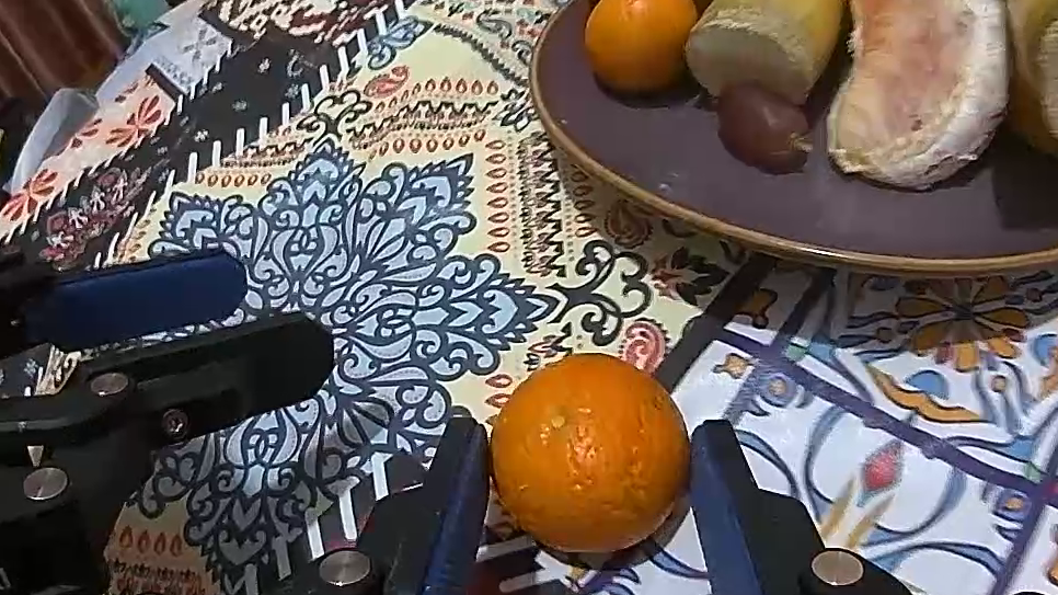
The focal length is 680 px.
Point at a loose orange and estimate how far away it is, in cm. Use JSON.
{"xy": [587, 450], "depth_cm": 10.9}
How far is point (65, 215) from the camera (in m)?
0.268
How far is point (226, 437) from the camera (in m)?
0.156
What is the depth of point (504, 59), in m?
0.222
